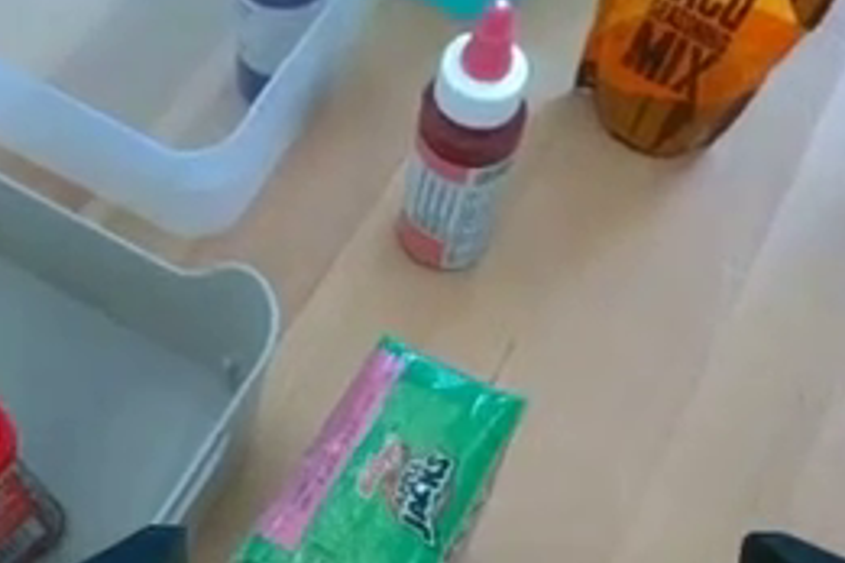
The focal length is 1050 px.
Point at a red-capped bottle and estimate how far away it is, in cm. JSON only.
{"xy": [471, 121], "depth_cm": 32.5}
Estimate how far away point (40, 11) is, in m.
0.437
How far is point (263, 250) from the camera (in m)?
0.401
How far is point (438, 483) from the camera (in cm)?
23.5
